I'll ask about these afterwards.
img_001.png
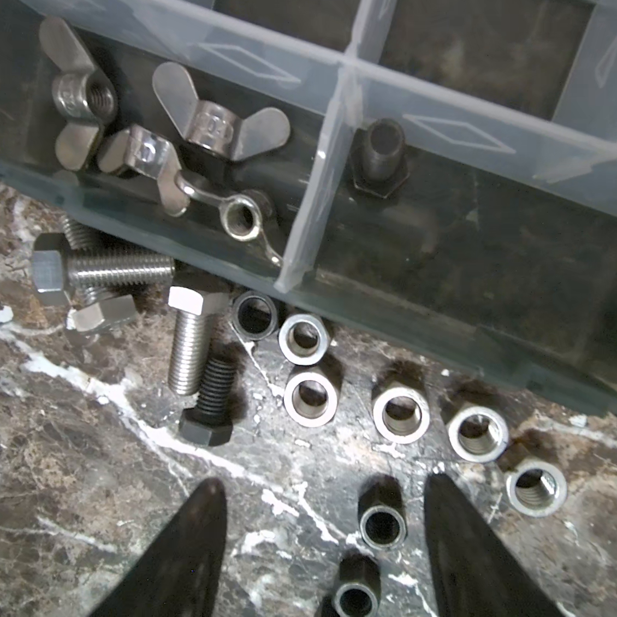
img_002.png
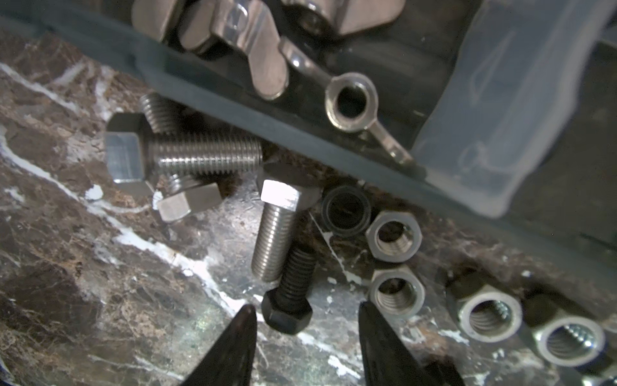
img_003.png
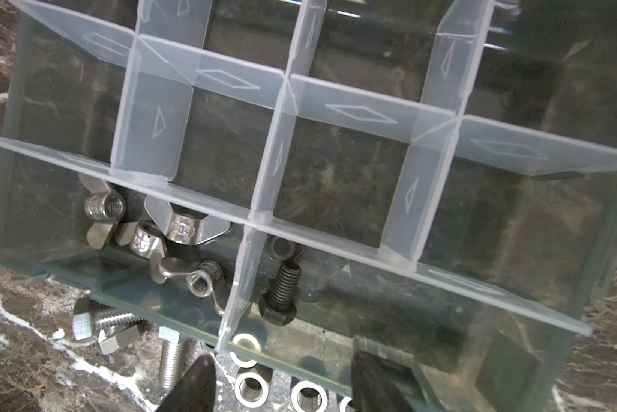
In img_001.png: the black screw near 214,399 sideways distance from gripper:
4.8 cm to the left.
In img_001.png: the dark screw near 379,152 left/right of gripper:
Right.
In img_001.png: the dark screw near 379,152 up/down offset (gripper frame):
7.0 cm up.
